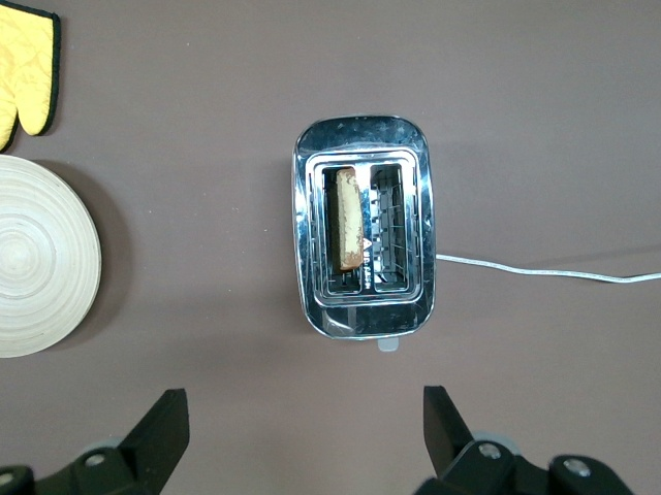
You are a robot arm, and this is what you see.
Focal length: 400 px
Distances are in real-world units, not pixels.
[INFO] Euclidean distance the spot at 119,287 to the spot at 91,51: 368 millimeters
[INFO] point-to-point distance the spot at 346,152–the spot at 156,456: 359 millimeters
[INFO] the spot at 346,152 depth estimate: 431 millimeters
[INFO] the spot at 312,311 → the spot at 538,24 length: 551 millimeters
